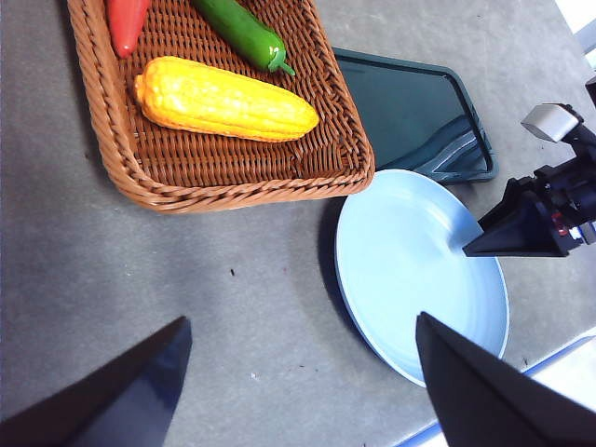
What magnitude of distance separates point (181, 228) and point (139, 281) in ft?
0.155

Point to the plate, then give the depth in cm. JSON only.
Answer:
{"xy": [372, 279], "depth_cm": 36.9}

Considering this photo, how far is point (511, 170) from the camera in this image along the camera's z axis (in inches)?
22.39

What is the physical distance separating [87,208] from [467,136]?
0.447m

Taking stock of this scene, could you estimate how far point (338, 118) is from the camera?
34.9 centimetres

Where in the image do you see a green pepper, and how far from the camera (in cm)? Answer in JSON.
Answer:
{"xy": [240, 30], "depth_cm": 35.0}

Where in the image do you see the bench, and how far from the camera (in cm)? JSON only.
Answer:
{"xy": [139, 279], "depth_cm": 27.3}

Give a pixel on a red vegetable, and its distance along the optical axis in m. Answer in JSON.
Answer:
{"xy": [123, 20], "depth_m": 0.299}

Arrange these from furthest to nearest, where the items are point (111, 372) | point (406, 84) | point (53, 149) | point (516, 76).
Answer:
point (516, 76)
point (406, 84)
point (53, 149)
point (111, 372)

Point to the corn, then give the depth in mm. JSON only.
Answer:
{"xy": [226, 98], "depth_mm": 294}

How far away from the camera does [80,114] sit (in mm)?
294

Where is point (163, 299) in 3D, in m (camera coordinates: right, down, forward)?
(-0.092, 0.049, 0.276)

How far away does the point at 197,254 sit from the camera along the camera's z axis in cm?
30.0

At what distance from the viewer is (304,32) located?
1.205 ft

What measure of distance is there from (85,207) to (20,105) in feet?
0.260

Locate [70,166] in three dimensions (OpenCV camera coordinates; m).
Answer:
(-0.153, -0.038, 0.278)

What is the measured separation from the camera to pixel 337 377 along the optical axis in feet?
1.048

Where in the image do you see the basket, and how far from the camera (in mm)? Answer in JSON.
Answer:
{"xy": [139, 182], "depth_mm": 229}

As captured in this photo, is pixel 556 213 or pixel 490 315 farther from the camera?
pixel 490 315

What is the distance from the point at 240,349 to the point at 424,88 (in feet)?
1.310

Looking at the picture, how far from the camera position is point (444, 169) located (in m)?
0.485

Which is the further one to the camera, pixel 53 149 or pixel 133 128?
pixel 133 128

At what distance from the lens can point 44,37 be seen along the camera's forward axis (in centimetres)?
30.1
